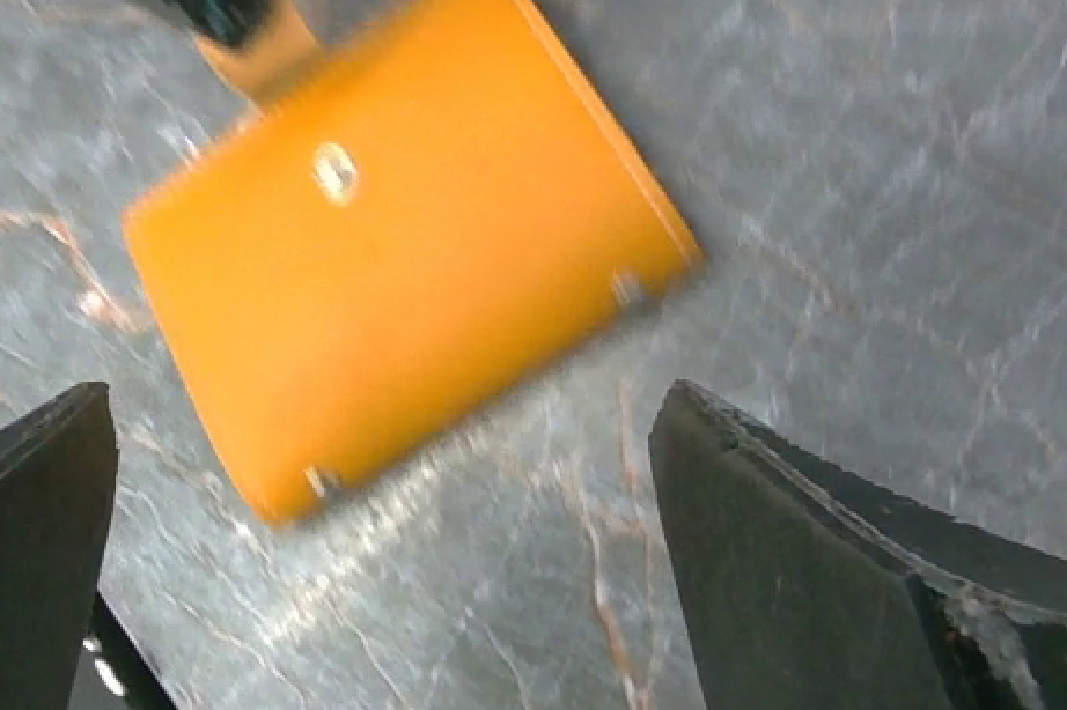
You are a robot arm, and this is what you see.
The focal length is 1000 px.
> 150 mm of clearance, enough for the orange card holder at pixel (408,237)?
Yes
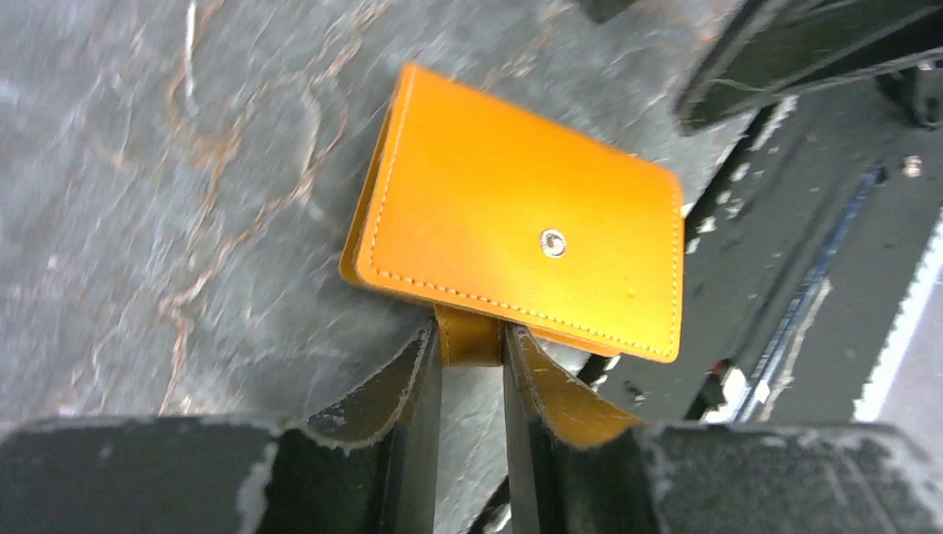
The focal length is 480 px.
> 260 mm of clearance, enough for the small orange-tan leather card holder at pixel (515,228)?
Yes
